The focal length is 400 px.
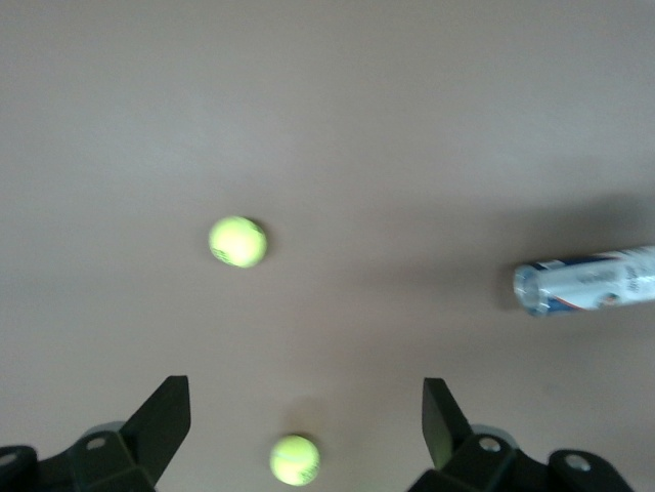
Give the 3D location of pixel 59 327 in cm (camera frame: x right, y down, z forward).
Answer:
(-41.8, 11.9, 60.7)

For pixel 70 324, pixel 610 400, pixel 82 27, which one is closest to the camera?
pixel 82 27

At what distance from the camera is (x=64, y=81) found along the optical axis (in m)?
0.54

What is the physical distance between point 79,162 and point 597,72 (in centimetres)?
74.0

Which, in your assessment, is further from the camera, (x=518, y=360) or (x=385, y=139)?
(x=518, y=360)

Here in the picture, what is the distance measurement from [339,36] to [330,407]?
1.819 feet

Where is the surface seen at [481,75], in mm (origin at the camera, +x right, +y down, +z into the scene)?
(209, -243, 547)

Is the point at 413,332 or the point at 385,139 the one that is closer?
the point at 385,139

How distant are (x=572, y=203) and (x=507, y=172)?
113mm

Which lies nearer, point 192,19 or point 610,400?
point 192,19

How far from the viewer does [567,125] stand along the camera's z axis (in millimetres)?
562

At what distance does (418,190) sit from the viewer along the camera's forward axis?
576mm

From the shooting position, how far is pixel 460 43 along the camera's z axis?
0.54 m

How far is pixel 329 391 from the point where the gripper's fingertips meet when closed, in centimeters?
49.9

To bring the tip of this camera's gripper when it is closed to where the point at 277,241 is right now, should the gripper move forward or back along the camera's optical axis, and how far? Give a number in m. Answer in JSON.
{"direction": "forward", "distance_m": 0.423}

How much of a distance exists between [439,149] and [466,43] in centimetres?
14.4

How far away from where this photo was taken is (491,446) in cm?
10.4

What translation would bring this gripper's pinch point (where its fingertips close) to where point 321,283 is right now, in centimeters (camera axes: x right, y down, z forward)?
(-0.3, -1.3, 43.6)

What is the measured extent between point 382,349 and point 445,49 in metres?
0.44

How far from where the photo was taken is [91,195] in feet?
1.87

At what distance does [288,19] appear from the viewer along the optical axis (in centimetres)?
52.9

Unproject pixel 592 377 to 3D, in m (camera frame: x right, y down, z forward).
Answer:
(0.425, 0.207, 0.639)

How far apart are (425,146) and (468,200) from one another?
10.2 centimetres

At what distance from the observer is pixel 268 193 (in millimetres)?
573

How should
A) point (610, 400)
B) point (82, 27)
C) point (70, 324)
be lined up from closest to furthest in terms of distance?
point (82, 27) < point (70, 324) < point (610, 400)

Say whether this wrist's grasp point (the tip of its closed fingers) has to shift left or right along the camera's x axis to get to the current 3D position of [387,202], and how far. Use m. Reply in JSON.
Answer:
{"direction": "right", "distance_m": 0.093}

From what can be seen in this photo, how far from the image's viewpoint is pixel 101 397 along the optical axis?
2.071 ft
